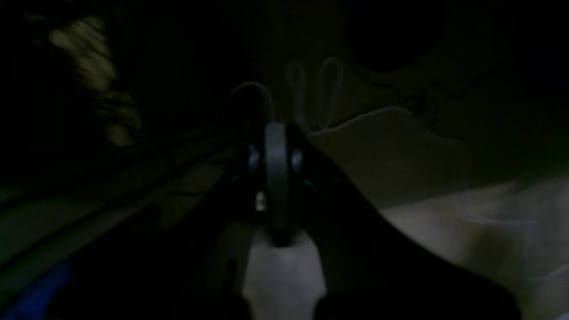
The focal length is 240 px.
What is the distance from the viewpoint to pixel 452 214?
1.400 feet

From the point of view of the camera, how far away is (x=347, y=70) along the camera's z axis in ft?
1.282
